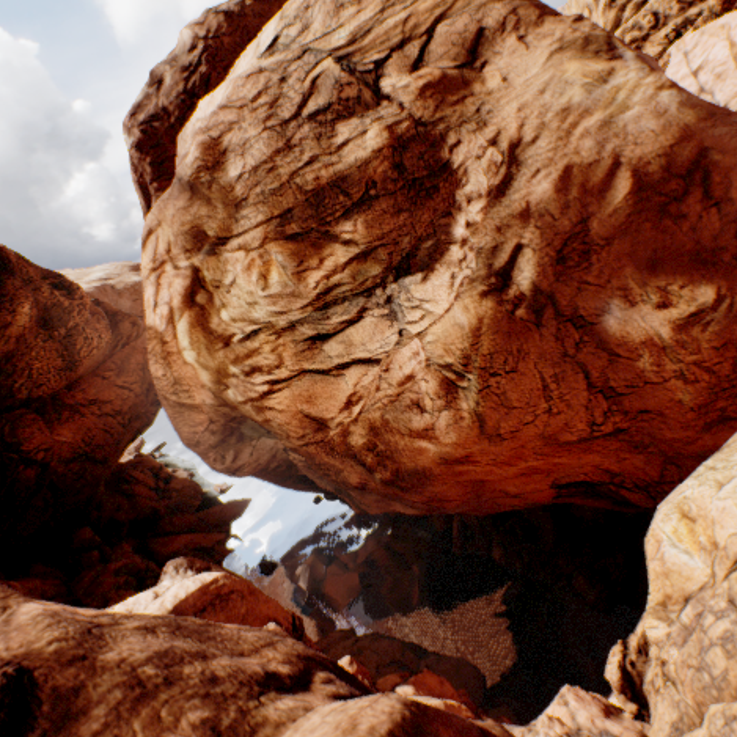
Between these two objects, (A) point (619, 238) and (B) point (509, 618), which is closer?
(A) point (619, 238)

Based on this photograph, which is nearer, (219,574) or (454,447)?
(219,574)

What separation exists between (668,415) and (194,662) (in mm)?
16100

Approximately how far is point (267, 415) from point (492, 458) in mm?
8697

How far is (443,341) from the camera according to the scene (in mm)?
16838

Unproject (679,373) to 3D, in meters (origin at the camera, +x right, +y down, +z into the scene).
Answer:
(9.37, 0.13, 16.05)

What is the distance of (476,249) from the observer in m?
17.6

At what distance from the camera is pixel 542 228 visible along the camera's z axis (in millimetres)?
16593

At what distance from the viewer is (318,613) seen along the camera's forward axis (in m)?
34.1

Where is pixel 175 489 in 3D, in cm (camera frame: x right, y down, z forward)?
(-2035, 1263, 5129)

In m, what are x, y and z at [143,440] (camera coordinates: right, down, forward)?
(-34.86, 11.13, 75.27)

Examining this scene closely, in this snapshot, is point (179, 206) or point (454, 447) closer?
point (454, 447)

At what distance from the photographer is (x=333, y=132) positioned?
19.1 metres

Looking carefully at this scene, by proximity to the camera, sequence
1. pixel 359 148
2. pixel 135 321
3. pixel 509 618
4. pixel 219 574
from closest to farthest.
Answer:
pixel 219 574 → pixel 359 148 → pixel 509 618 → pixel 135 321

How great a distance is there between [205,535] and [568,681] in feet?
104

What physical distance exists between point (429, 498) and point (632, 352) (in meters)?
8.65

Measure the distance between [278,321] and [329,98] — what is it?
29.0 ft

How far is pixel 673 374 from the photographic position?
52.8ft

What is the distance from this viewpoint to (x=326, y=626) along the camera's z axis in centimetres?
3289

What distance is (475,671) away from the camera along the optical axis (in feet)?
73.7

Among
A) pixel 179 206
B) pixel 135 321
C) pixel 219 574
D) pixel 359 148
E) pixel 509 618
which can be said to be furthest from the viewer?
pixel 135 321

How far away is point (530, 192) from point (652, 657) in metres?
13.5

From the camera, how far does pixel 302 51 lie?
70.1 ft
